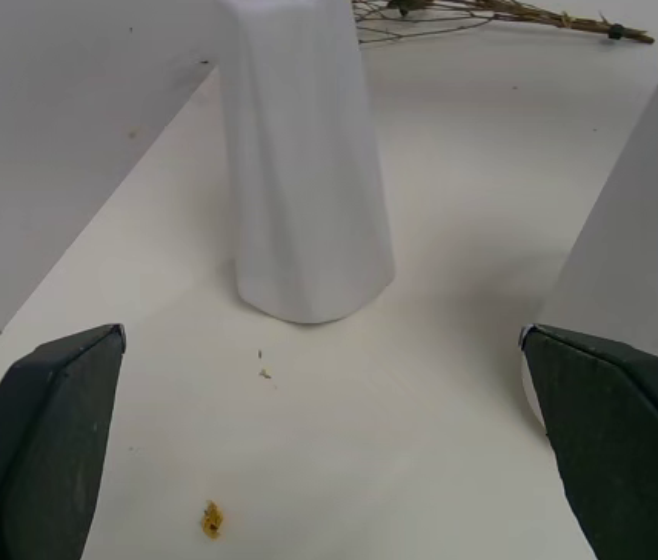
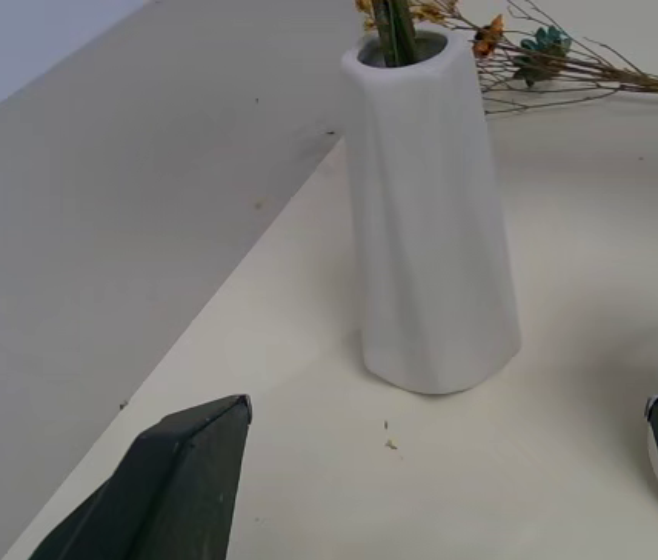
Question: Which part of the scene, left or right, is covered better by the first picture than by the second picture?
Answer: right

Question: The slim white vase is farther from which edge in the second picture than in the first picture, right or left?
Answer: left

